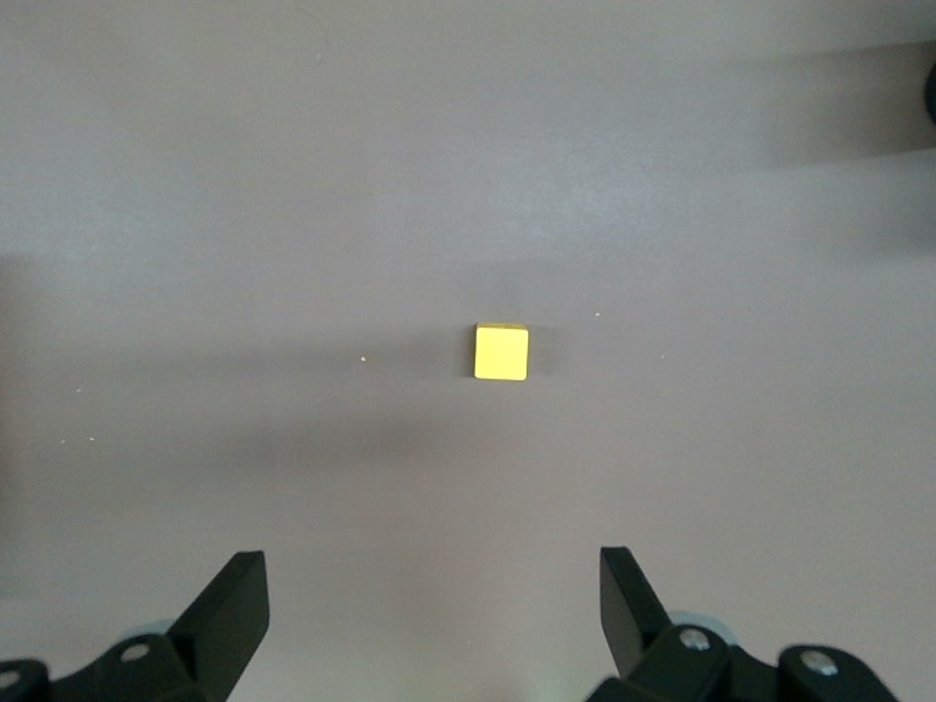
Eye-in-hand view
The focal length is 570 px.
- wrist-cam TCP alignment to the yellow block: right: 4.4 cm, then up: 2.4 cm
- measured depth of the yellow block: 54.0 cm
